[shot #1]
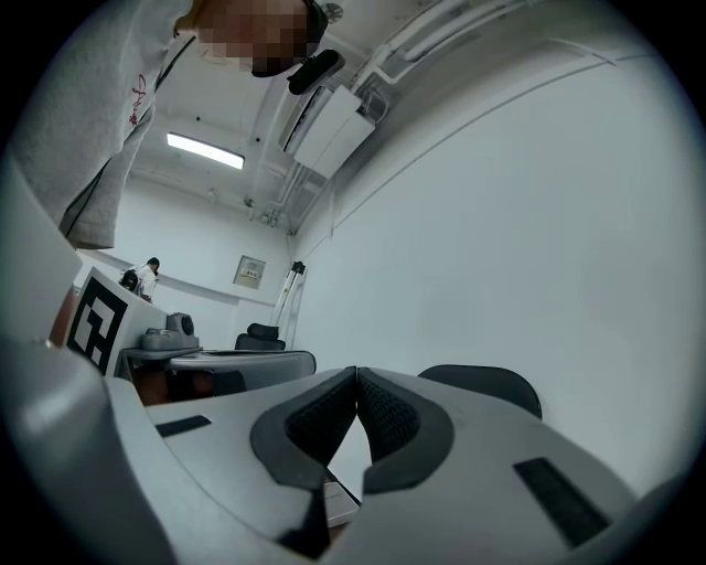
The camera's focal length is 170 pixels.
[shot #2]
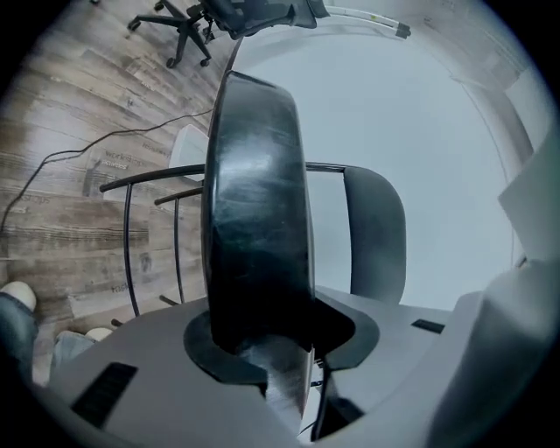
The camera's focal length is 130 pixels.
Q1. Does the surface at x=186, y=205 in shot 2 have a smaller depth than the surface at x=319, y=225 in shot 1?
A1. Yes

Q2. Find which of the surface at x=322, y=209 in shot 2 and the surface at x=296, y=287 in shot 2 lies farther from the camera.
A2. The surface at x=322, y=209 in shot 2

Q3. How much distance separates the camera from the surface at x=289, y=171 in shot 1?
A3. 2.19 metres

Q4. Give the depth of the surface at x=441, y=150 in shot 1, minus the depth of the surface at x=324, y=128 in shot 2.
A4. 0.20 metres

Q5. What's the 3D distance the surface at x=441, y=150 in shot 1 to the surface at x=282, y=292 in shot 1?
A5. 2.05 metres

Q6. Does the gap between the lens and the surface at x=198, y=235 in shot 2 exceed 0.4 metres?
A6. Yes

